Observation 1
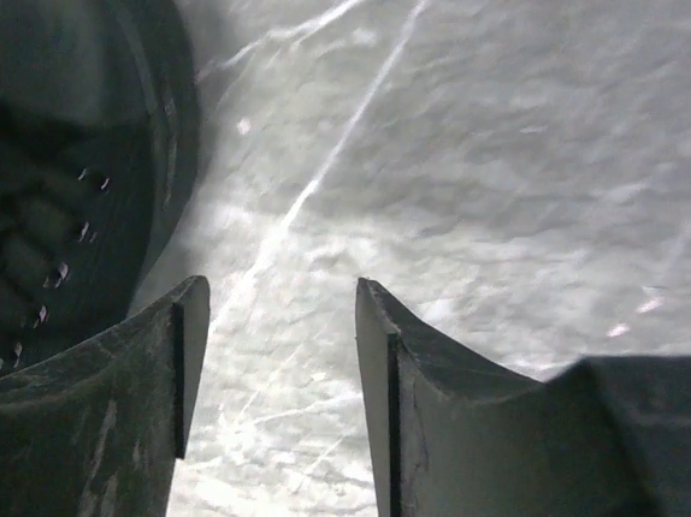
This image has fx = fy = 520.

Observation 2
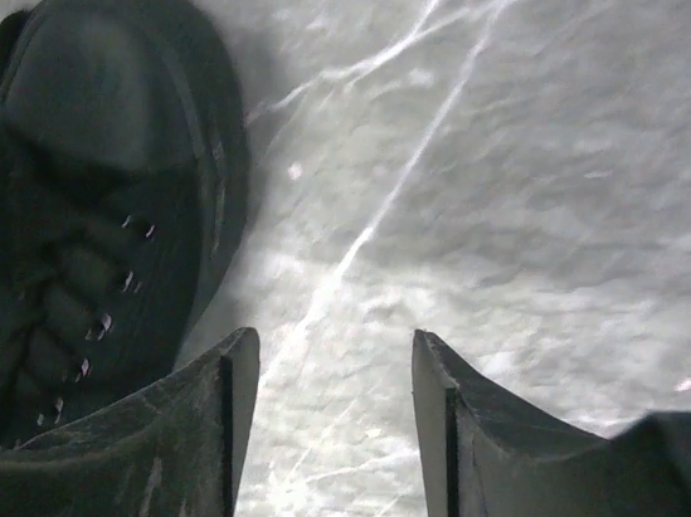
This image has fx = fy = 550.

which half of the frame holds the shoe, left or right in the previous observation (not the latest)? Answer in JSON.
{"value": "left"}
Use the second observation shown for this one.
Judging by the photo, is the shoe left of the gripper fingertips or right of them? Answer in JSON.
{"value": "left"}
